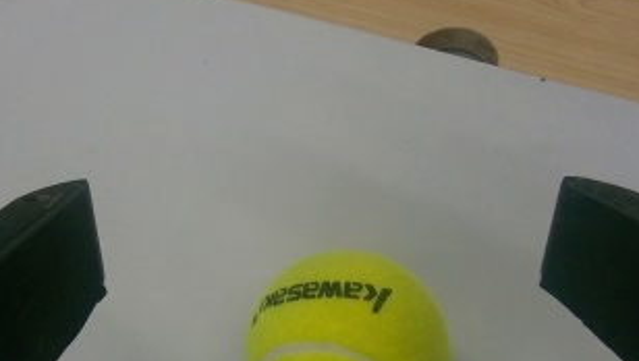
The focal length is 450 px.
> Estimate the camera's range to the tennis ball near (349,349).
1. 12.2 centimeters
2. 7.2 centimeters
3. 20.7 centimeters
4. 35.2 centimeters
1
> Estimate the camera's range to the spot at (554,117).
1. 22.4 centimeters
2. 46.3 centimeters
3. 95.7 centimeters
1
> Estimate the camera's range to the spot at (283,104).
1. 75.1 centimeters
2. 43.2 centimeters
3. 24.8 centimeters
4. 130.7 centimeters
3
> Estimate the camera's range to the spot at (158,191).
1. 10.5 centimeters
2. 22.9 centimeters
2
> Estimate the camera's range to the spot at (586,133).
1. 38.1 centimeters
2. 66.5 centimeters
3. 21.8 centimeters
3
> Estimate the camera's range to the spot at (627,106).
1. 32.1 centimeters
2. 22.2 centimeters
2
